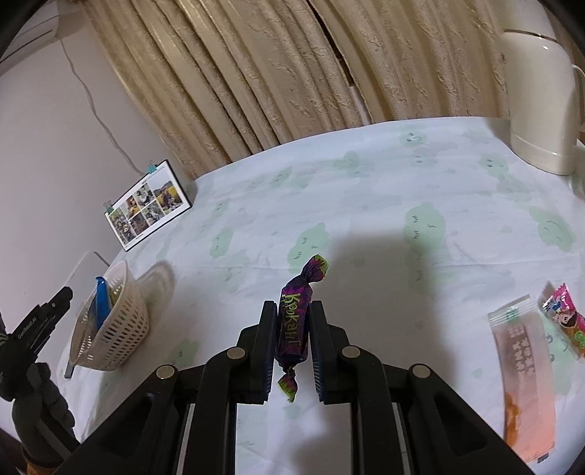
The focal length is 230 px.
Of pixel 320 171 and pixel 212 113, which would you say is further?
pixel 212 113

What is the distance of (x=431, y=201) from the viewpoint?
21.6 cm

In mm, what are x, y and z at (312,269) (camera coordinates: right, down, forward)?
(12, 19, 138)

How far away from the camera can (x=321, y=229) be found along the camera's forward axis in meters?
0.263

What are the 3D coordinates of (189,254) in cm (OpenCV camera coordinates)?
(-17.3, 2.7, 36.3)

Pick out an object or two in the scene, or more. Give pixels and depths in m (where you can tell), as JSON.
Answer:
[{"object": "basket", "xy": [119, 324], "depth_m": 0.208}, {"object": "long clear packet", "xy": [520, 373]}, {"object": "blue packet", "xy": [102, 300], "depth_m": 0.222}, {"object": "purple candy", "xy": [295, 322], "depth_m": 0.107}, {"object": "cream jug", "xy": [539, 101]}, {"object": "pink packet", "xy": [569, 324]}]

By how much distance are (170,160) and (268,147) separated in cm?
67.1

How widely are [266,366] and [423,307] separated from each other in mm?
129

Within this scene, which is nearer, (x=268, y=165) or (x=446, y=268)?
(x=446, y=268)

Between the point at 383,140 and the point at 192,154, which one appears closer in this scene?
the point at 383,140

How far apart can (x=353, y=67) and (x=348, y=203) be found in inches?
26.11

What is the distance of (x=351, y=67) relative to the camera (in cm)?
62.5

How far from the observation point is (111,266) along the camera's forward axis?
56.7 cm

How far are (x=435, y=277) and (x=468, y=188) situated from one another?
0.423ft

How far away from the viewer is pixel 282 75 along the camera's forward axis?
0.748 m

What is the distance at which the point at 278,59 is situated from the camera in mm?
699

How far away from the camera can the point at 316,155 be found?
0.413 meters

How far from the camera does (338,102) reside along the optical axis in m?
0.700
